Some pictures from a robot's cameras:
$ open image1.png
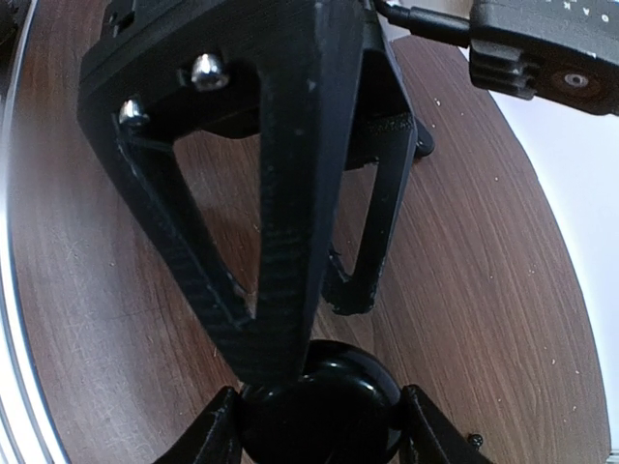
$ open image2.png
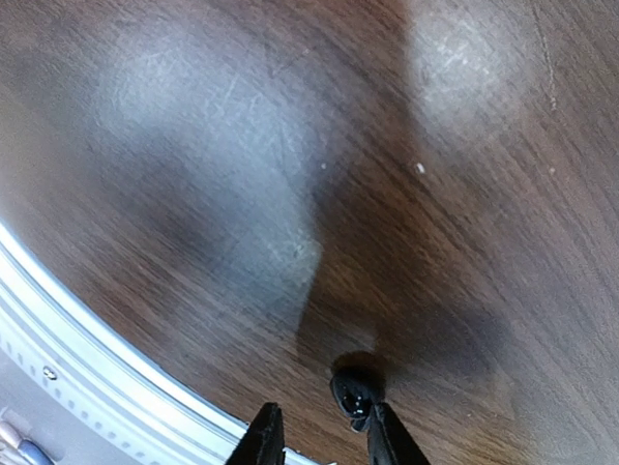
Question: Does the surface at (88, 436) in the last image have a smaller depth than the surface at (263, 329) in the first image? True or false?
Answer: false

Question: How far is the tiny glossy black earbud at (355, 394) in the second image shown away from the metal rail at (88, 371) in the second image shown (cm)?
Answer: 13.5

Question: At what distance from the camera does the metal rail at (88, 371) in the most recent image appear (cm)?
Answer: 14.4

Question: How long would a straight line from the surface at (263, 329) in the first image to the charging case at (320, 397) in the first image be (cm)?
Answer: 2.8

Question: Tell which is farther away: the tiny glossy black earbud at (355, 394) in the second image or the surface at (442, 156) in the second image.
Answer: tiny glossy black earbud at (355, 394) in the second image

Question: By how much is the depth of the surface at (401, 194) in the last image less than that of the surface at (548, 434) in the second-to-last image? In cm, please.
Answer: 24.1

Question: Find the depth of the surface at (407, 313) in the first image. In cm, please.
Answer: 29.8

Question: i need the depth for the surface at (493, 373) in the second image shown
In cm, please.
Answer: 9.2

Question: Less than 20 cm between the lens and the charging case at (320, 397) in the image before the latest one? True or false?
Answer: true

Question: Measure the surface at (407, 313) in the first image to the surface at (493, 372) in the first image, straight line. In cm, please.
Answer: 14.5

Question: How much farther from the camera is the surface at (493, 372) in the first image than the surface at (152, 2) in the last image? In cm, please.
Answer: 24.9

